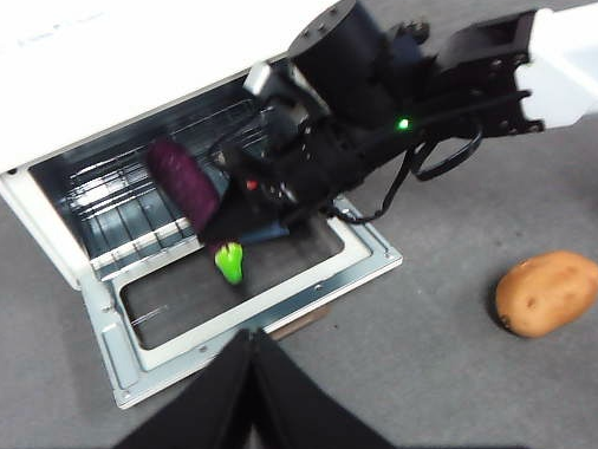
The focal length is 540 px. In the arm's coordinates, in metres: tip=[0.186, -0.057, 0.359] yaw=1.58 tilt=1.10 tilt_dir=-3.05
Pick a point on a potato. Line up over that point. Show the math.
Potato: at (551, 287)
Where the gripper would land: below the picture
Error right in the picture ≈ 0.206 m
Error up in the picture ≈ 0.209 m
Picture right, in the arm's axes = (cos(yaw), sin(yaw)) = (cos(1.58), sin(1.58)) = (-0.009, 1.000)
Picture up, in the arm's axes = (-sin(yaw), cos(yaw)) = (-1.000, -0.009)
Move = error right · picture right + error up · picture up = 0.206 · (-0.009, 1.000) + 0.209 · (-1.000, -0.009) = (-0.211, 0.204) m
New position = tip + move = (0.186, -0.057) + (-0.211, 0.204) = (-0.025, 0.147) m
Length of the move = √((-0.211)² + 0.204²) = 0.293 m
Lined up before moving (within 0.02 m)? 0.293 ≥ 0.02, so no
